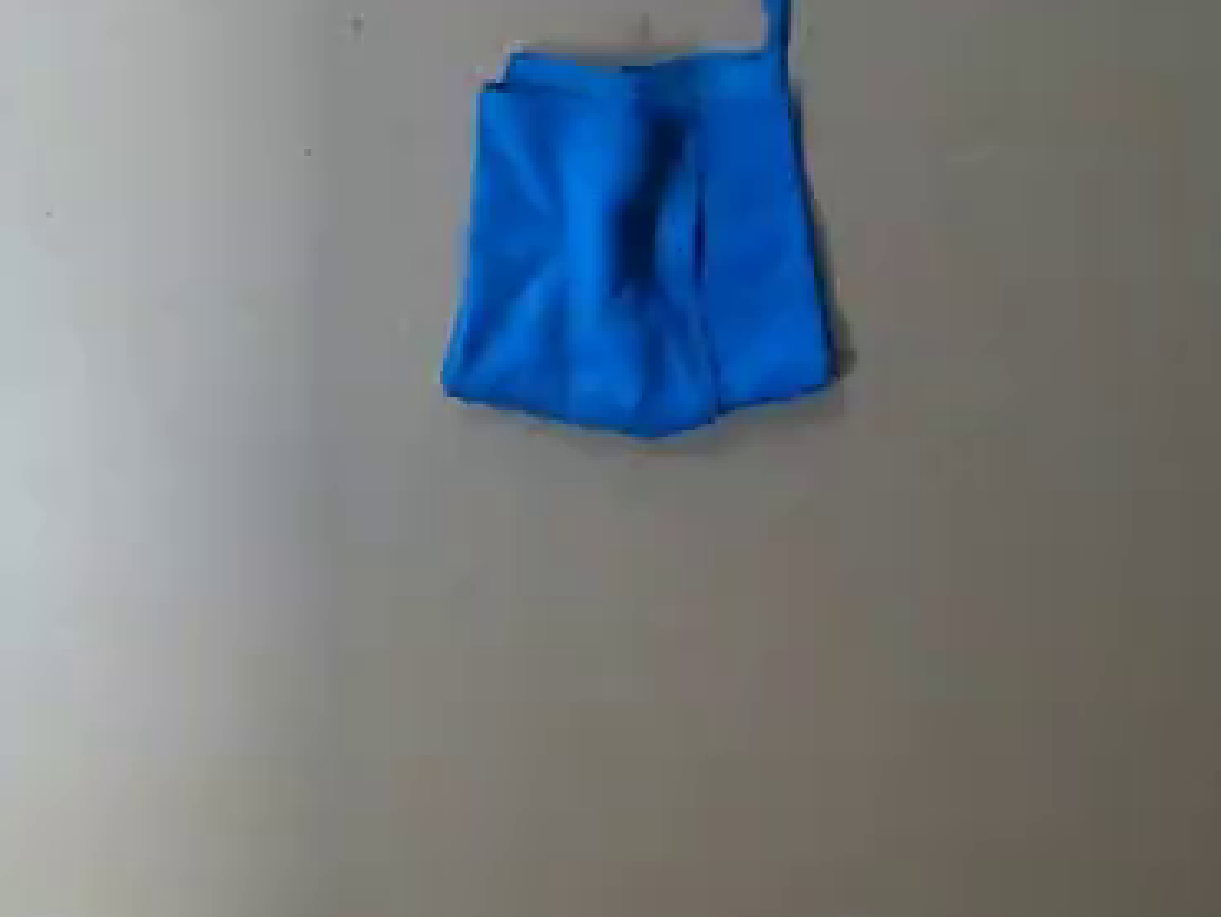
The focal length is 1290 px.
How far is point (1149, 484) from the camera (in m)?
0.570
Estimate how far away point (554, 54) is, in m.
0.527
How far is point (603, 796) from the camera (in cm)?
60.8
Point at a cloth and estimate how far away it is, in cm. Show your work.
Location: (640, 289)
Edge pixels: (472, 212), (800, 175)
Apparent size = sqrt((800 - 472)^2 + (212 - 175)^2) = 330 px
True size ≈ 13.8 cm
Depth = focal length * true size / apparent size = 1290 * 13.8 / 330 = 53.9 cm
